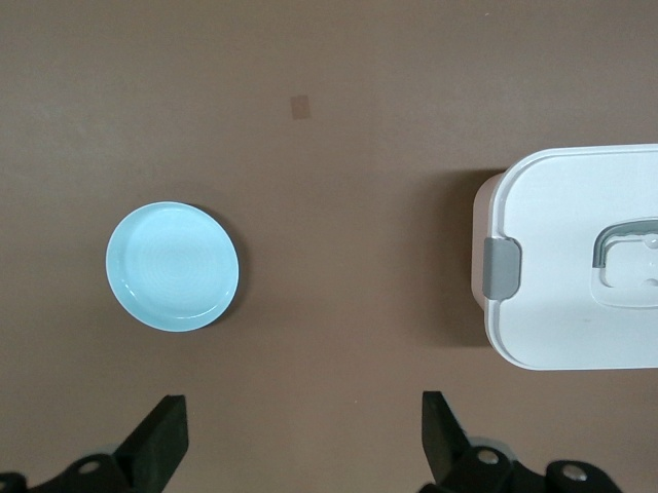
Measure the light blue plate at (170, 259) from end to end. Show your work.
Actual size ~ 18.6 cm
Opposite edges: (106, 267), (238, 267)
Size in the image = 238 - 106 = 132 px
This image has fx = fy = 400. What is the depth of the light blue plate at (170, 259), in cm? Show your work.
Depth = focal length * actual size / size in the image = 400 * 18.6 / 132 = 56.4 cm
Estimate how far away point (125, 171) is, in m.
0.54
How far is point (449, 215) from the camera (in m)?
0.55
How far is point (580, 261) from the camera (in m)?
0.40
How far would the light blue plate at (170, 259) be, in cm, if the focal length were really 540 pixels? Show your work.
Depth = focal length * actual size / size in the image = 540 * 18.6 / 132 = 76.1 cm
